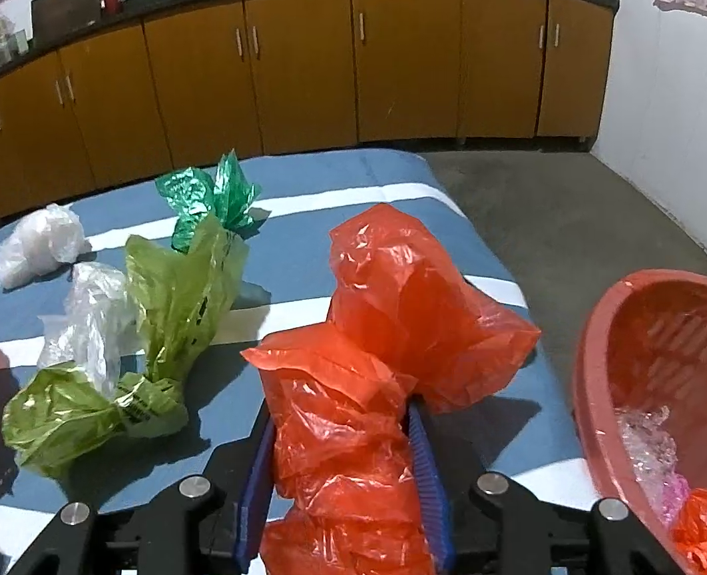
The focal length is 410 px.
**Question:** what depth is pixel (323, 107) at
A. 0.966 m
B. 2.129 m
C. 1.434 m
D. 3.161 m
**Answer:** C.

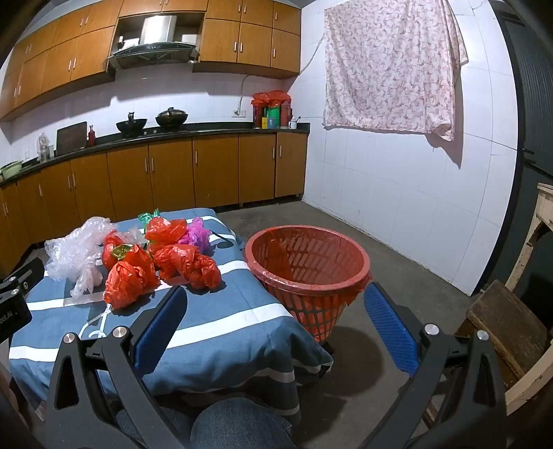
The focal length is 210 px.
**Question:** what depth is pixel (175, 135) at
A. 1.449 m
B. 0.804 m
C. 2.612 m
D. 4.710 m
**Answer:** A.

